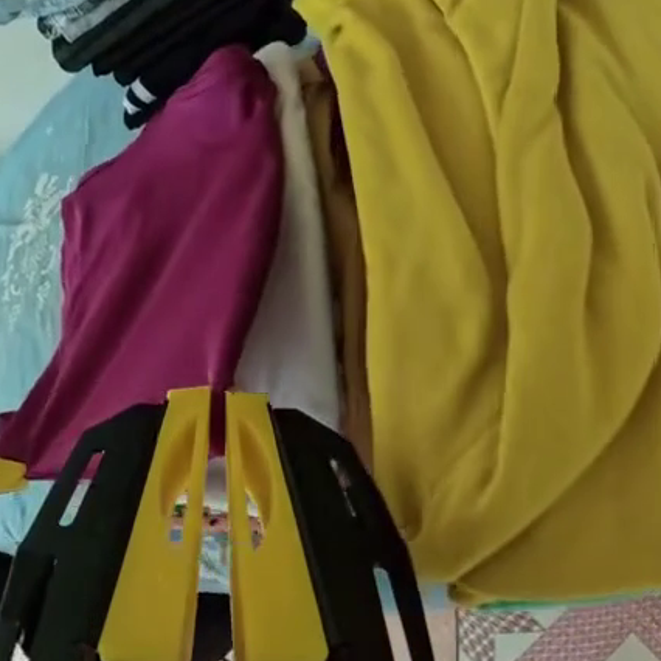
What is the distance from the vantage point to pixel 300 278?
1.205ft

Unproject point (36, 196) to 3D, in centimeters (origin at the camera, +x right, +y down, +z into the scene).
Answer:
(-70.0, -36.6, 90.2)

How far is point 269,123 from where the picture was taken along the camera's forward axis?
40.5 centimetres

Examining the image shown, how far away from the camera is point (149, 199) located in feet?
1.437

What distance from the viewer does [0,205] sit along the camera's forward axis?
3.423 ft

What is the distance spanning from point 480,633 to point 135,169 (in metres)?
1.107

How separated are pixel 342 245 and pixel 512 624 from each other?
92.0 cm

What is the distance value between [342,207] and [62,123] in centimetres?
97.8

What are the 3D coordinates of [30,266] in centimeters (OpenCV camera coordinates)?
(-65.0, -16.9, 81.5)

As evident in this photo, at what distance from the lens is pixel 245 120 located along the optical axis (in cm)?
40.5

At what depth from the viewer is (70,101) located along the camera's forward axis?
3.138 feet

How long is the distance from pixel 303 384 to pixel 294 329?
0.150 ft

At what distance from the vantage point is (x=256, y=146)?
0.391m

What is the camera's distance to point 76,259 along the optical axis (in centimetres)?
48.2

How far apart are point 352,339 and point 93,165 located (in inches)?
28.70

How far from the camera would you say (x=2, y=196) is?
3.476ft

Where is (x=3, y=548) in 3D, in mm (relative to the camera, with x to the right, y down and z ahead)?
(-580, 386, 567)
